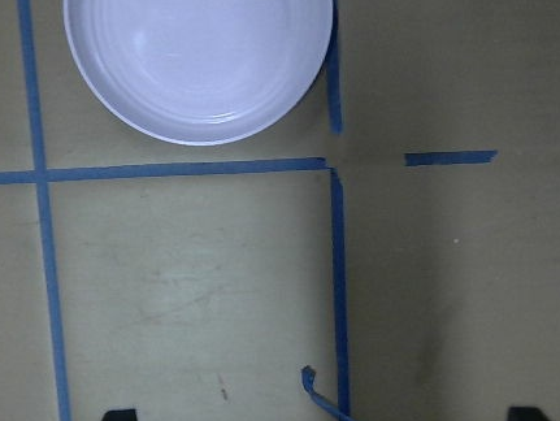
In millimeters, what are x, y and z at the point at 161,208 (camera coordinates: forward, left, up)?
(496, 97, 2)

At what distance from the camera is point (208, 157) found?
0.489 metres

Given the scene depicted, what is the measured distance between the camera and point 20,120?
1.588 ft

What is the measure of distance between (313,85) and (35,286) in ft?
0.940

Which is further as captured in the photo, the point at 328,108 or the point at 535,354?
the point at 535,354

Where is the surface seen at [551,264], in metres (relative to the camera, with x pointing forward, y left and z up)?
(0.504, -0.227, -0.045)

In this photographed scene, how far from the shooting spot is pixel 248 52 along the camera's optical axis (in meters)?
0.471

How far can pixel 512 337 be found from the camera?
0.515 metres

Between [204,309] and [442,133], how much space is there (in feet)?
0.806

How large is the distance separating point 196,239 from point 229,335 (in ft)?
0.288

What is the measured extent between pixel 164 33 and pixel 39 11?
10.0 centimetres

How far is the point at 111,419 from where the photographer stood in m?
0.139

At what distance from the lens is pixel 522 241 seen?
1.642 feet

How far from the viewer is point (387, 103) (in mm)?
481

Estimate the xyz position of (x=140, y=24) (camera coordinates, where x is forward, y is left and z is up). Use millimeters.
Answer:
(467, 109, 146)

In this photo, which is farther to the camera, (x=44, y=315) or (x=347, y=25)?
(x=44, y=315)

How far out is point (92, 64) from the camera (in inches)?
18.27

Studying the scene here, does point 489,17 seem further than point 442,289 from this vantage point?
No

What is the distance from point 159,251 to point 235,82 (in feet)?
0.503

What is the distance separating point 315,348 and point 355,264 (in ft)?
0.267

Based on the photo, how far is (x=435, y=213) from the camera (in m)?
0.496
